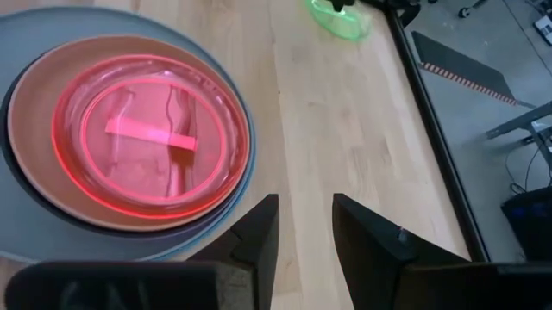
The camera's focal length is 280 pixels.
[INFO] lateral move to align with the grey plate @ (39, 237) (inches; count right as positive): -7.5
[INFO] end effector to the grey plate @ (39, 237) axial (inches): 3.1
